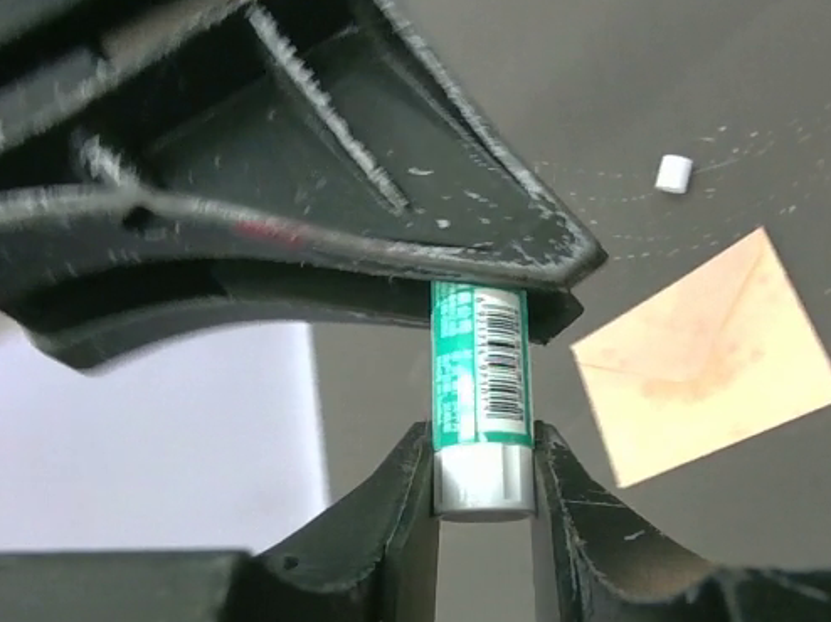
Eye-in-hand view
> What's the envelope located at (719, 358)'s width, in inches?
around 4.3 inches
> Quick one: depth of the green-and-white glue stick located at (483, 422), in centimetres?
around 12.3 centimetres
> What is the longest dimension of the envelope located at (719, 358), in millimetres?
around 160 millimetres
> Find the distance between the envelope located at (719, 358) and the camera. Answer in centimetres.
around 41.3 centimetres
